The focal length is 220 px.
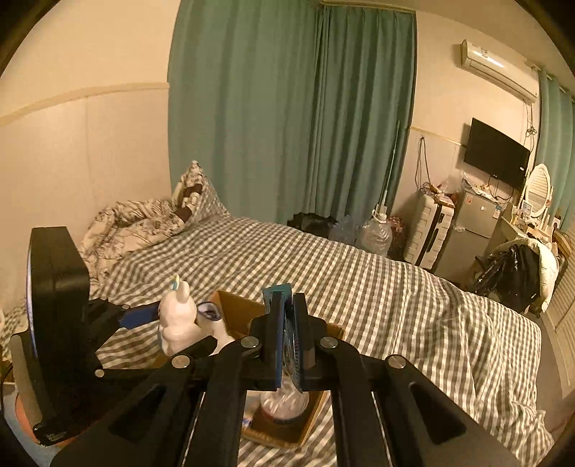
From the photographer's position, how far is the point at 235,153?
1157 mm

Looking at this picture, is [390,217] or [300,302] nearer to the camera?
[300,302]

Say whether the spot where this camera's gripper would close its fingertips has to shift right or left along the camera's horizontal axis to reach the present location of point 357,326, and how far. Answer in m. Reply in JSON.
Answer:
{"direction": "right", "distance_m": 0.138}

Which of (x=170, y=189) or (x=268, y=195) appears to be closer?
(x=170, y=189)

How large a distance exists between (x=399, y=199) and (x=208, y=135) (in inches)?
69.86

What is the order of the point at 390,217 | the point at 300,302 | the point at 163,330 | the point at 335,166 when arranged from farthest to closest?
the point at 335,166
the point at 390,217
the point at 163,330
the point at 300,302

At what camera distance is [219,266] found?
0.537m

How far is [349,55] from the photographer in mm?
1520

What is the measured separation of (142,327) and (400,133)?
7.376 ft

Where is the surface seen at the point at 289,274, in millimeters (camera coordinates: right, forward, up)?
(6, 526, -79)

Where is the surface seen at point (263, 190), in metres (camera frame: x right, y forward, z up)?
(-0.171, 1.559, 0.362)

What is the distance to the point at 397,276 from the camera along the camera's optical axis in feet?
1.688

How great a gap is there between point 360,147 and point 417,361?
203.7cm

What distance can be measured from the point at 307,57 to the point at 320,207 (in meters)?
1.580

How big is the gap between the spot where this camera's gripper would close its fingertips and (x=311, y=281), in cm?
39.2

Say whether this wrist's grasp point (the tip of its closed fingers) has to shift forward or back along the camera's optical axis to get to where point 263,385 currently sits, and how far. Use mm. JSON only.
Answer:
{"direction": "back", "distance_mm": 64}

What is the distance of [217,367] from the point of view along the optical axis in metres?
0.063

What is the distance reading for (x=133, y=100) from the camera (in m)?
0.486

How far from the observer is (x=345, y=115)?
6.076 ft

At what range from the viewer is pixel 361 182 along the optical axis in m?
2.053

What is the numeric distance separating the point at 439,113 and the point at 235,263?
82.98 inches

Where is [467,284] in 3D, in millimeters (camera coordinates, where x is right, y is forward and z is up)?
(1563, 1430, -379)

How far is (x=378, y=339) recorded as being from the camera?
0.374 metres

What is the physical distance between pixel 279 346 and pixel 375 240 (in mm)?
1532

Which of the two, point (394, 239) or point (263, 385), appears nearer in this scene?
point (263, 385)

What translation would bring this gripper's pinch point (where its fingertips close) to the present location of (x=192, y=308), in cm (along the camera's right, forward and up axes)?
(-8.4, 4.8, -2.3)

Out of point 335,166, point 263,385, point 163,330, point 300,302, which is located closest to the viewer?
point 263,385
